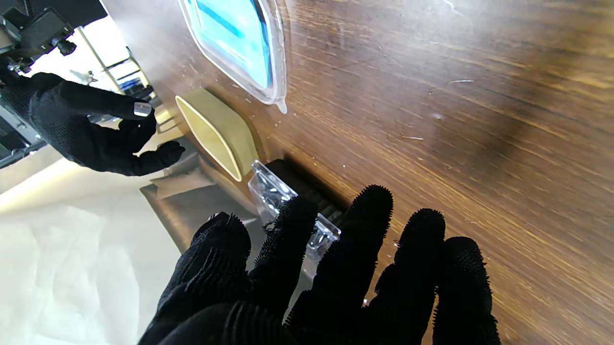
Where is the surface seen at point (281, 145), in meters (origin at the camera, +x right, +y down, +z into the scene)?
(-0.024, -0.047, 0.329)

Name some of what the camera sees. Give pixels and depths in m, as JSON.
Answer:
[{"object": "blue lid", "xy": [240, 43], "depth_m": 0.250}]

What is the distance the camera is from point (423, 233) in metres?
0.115

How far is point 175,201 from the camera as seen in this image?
73.6cm

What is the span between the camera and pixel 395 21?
0.127 m

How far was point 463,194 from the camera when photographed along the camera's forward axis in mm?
156

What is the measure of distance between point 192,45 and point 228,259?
1.210 feet

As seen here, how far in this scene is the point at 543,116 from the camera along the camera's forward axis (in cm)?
10.3

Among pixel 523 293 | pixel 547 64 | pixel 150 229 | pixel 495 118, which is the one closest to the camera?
pixel 547 64

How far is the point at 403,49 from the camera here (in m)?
0.132

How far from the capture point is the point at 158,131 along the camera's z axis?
3.110 ft

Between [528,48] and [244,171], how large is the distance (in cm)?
36.9

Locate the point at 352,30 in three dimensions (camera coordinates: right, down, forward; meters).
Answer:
(0.030, -0.087, 0.149)

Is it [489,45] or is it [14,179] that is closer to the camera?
[489,45]

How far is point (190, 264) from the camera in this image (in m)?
0.090

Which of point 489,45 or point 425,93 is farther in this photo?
point 425,93

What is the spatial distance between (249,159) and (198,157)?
0.509 m

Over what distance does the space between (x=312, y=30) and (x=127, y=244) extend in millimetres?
705
